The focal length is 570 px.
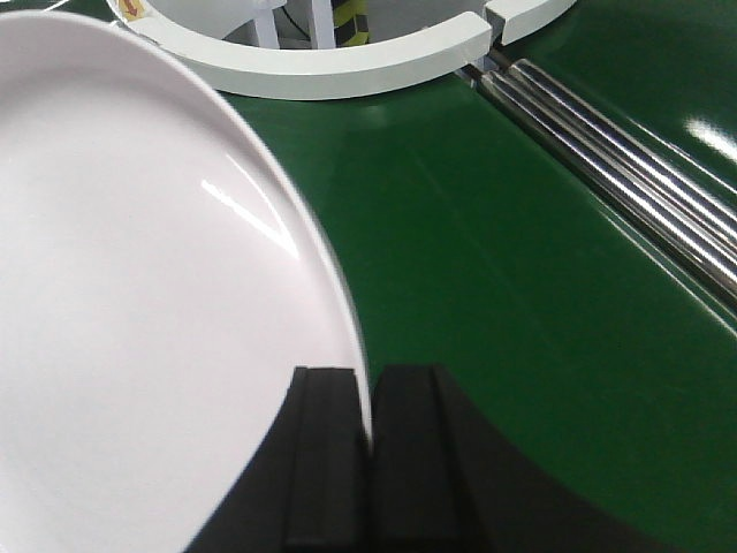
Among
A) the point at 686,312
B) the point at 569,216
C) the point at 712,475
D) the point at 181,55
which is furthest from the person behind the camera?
the point at 181,55

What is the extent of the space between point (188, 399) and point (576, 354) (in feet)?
1.090

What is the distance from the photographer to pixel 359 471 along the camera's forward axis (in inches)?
3.27

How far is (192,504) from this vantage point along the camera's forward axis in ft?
0.493

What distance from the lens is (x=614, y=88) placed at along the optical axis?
590mm

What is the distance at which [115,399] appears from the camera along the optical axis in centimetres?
15.8

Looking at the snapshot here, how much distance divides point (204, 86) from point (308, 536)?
101mm

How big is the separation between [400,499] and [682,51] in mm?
686

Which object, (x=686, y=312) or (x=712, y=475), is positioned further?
(x=686, y=312)

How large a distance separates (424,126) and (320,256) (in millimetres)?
462

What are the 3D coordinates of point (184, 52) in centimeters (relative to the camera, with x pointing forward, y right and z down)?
(59.4, -18.8, -21.4)

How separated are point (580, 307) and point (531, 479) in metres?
0.391

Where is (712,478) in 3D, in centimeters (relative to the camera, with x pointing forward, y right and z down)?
(36.2, 21.7, 13.8)

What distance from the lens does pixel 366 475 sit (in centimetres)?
8.4

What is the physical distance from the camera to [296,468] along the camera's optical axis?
0.081m

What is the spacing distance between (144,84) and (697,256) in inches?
17.77

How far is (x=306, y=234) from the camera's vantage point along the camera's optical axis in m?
0.140

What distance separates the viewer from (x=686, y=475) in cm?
36.4

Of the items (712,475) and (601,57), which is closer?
(712,475)

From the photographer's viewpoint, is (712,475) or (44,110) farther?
(712,475)

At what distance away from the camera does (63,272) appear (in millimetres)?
162

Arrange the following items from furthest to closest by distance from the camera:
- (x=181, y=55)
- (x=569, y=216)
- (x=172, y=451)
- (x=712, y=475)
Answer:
(x=181, y=55) > (x=569, y=216) > (x=712, y=475) > (x=172, y=451)

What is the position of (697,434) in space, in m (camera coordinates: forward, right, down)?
(0.378, 0.216, 0.115)
